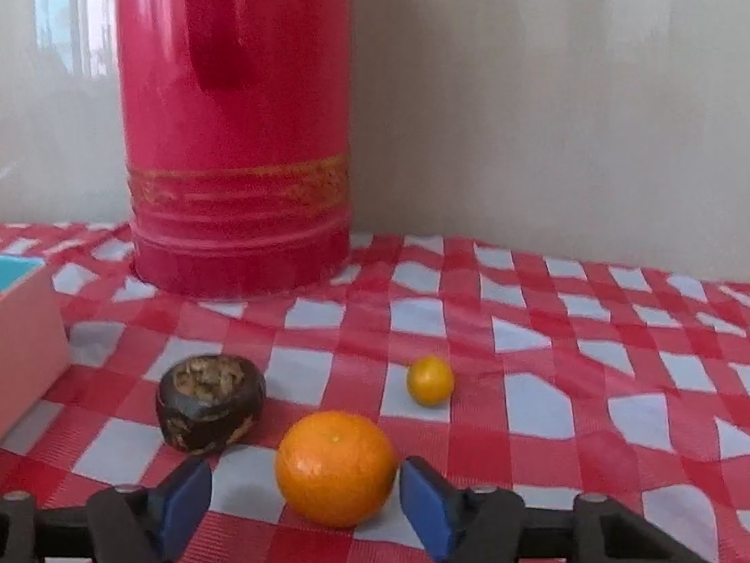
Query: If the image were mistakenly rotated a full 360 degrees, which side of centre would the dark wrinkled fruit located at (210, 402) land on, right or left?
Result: left
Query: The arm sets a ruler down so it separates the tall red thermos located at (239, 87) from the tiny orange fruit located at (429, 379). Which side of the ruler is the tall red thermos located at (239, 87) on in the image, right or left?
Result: left
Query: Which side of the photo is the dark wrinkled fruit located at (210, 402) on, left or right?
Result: left
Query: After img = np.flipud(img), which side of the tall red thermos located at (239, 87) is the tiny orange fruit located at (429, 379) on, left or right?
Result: right
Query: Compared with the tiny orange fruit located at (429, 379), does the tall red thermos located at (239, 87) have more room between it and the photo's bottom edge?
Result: yes
